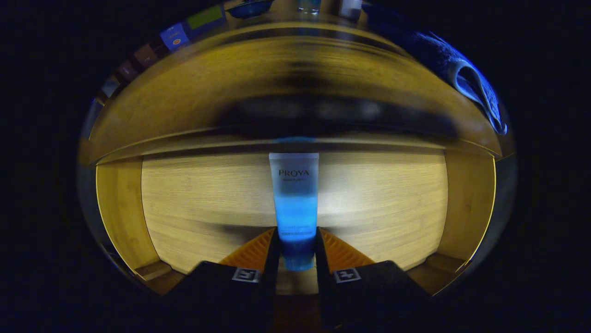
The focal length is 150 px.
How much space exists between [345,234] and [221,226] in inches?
5.58

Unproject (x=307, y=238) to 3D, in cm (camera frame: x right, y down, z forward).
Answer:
(0.7, 6.4, 11.8)

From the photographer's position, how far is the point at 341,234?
0.491 ft

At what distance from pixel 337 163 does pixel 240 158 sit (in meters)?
0.106

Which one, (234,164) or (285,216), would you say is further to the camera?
(234,164)

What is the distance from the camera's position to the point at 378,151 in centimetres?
15.9

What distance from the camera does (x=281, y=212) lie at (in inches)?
4.35

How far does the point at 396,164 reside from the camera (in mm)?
157

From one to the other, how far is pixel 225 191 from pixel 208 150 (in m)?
0.061

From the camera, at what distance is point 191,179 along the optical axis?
0.154m

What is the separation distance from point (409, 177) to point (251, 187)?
0.627ft

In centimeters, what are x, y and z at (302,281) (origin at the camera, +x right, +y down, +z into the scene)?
(0.5, 15.9, 14.4)

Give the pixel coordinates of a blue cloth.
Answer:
(461, 74)

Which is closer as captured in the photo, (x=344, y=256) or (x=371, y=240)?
(x=344, y=256)

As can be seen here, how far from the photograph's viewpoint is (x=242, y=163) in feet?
0.513

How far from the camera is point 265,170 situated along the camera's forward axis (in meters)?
0.156

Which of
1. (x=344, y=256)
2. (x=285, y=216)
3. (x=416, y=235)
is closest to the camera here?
(x=344, y=256)

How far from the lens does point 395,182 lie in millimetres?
155

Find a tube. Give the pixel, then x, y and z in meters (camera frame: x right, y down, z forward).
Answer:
[295, 203], at (-0.002, 0.026, 0.108)

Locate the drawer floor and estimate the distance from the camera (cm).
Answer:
[208,199], 15.2 cm
